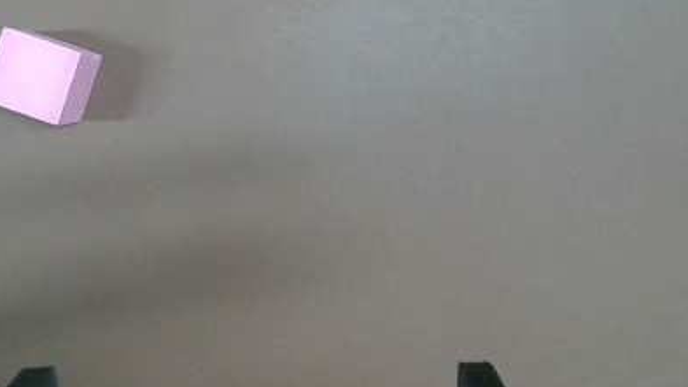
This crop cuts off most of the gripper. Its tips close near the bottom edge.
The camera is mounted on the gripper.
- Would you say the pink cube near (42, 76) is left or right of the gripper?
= left
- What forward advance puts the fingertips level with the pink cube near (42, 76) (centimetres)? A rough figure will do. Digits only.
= 36
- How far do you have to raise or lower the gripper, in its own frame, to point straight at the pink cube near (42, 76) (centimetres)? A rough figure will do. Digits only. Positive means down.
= -6
